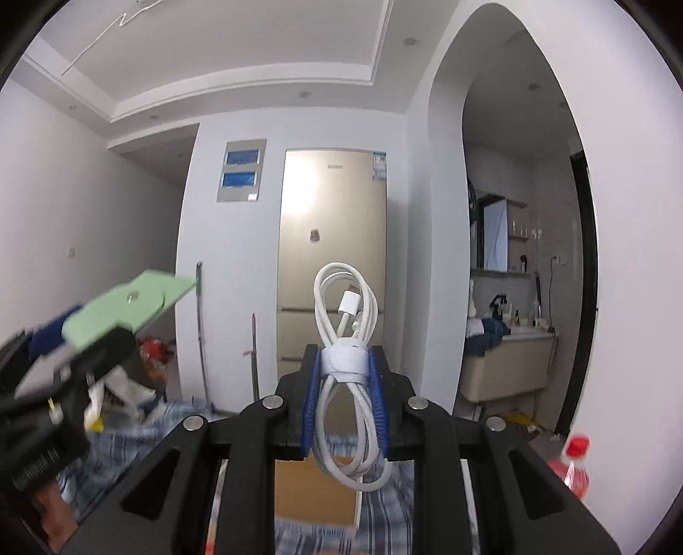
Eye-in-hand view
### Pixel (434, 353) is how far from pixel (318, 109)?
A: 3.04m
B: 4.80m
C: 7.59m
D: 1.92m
D

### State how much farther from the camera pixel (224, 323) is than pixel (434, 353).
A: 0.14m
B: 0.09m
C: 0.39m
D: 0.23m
C

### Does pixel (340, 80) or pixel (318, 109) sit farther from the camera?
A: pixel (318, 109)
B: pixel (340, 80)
A

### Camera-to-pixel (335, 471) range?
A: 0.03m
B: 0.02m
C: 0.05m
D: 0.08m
D

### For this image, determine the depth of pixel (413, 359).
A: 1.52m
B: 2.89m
A

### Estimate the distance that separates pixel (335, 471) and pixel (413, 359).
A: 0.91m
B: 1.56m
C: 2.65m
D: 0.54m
B

